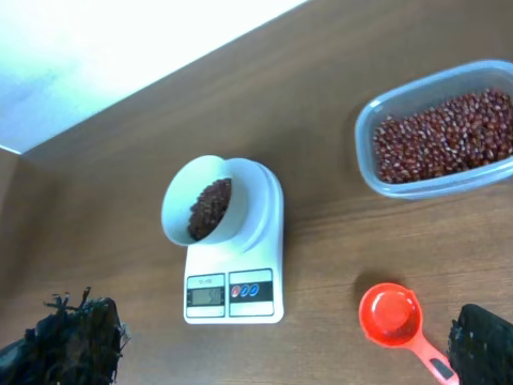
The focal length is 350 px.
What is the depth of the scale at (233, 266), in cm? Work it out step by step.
Physical size ≈ 21.9 cm
Opposite edges: (234, 158), (234, 323)
Size in pixels = 323 - 158 = 165 px
Depth = focal length * physical size / size in pixels = 350 * 21.9 / 165 = 46.5 cm
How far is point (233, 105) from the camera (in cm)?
60.2
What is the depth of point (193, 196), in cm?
49.1
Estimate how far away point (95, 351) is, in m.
0.080
